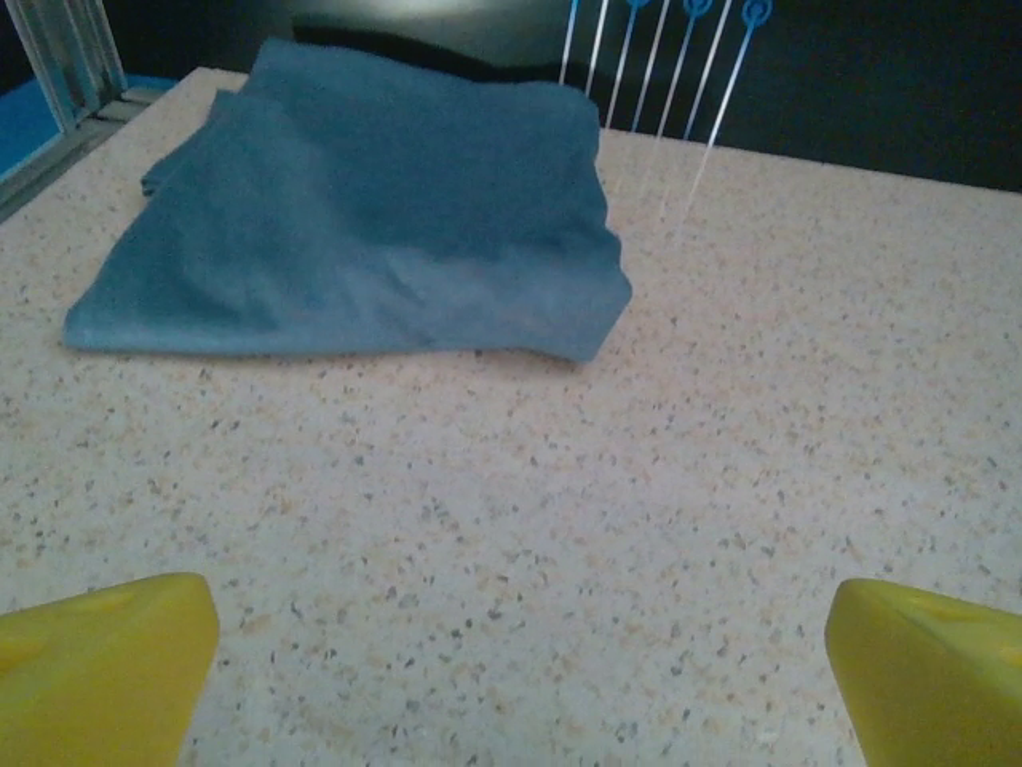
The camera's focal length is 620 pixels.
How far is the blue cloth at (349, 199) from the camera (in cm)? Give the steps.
True size ≈ 19.4 cm
Edge pixels: (152, 197), (604, 203)
Size in pixels = sqrt((604 - 152)^2 + (203 - 197)^2) = 452 px
Distance = focal length * true size / size in pixels = 620 * 19.4 / 452 = 26.6 cm
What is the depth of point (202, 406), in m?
0.219
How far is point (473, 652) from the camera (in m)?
0.171
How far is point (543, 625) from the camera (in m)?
0.178
